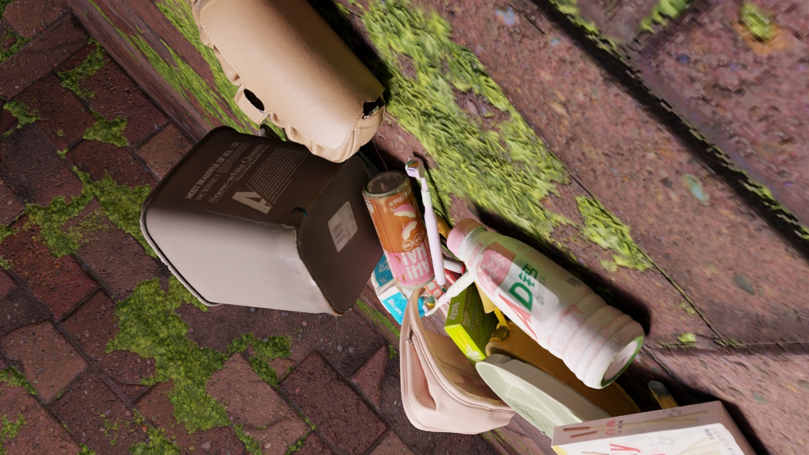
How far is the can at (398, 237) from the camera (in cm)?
70.3
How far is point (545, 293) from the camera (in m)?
0.496
